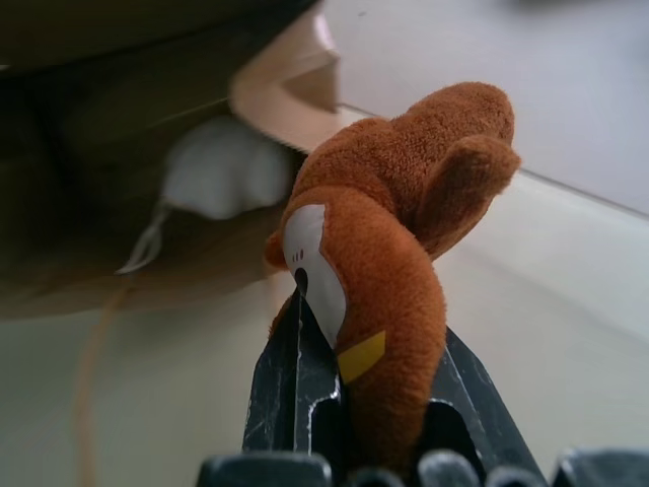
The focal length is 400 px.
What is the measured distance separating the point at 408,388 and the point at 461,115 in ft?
0.21

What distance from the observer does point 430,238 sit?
0.08 m

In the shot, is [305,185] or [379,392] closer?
[379,392]

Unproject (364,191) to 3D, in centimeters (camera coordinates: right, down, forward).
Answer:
(1.0, -1.1, 8.4)

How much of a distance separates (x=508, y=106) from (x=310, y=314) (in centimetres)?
7.3

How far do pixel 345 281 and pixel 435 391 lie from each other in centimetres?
2.1

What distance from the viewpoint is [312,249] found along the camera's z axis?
2.79 inches

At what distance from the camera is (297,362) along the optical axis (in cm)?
6.2

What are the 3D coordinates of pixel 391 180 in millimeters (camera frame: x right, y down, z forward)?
(15, -14, 85)

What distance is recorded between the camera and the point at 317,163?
0.09 meters

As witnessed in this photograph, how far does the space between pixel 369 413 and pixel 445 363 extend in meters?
0.01

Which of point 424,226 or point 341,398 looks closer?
point 341,398

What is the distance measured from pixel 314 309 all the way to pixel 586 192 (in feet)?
0.60

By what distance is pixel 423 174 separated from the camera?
8.5 cm

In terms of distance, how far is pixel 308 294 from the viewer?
2.73 inches

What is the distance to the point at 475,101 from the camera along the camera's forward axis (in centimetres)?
9.5

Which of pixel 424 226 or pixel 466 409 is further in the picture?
pixel 424 226

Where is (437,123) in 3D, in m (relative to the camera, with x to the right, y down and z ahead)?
(0.027, -0.028, 0.090)

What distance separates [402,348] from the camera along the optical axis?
5.7 centimetres

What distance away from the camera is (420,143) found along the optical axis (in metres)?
0.09
